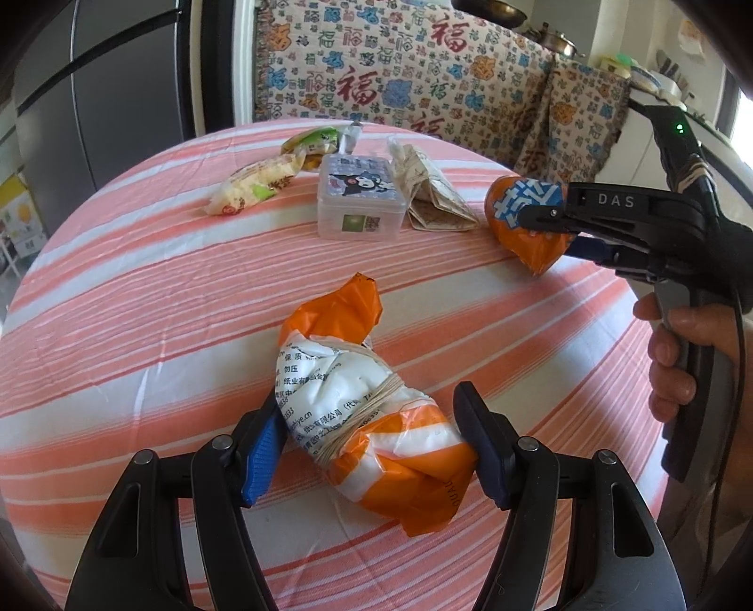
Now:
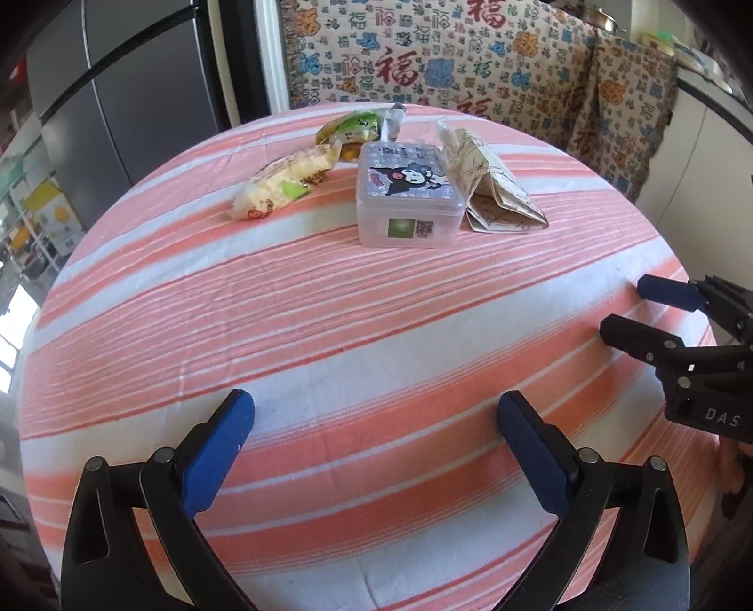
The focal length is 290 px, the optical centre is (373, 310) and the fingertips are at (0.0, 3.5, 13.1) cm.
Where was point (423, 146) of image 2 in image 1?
[375, 159]
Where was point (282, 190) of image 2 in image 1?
[252, 191]
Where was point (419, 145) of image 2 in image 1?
[371, 157]
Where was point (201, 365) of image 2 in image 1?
[181, 331]
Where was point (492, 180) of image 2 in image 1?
[431, 186]
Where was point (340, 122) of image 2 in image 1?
[304, 136]
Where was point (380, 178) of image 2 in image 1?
[338, 182]
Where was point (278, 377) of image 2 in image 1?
[251, 338]
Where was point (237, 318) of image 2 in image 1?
[215, 293]
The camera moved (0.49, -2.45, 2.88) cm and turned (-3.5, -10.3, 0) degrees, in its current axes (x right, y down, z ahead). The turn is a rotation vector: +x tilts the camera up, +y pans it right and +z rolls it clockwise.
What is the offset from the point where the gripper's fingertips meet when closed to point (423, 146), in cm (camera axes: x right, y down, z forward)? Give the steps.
In image 1: (375, 159)
Lens distortion: too large to triangulate
Depth ~ 18.8 cm
Right of the camera ~ 3.7 cm
Down from the camera ~ -12.1 cm
From the fingertips = (right, down, depth) - fingertips = (3.7, -12.1, 18.8) - (0.0, 3.5, 13.1) = (3.7, -15.6, 5.7) cm
Between the fingers? no
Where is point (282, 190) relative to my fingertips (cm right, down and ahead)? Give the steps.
In image 1: (252, 191)
Lens distortion: too large to triangulate
Depth ~ 18.6 cm
Right of the camera ~ -6.5 cm
Down from the camera ~ -8.5 cm
From the fingertips = (right, down, depth) - fingertips = (-6.5, -8.5, 18.6) - (0.0, 3.5, 13.1) = (-6.5, -12.0, 5.5) cm
Between the fingers? no
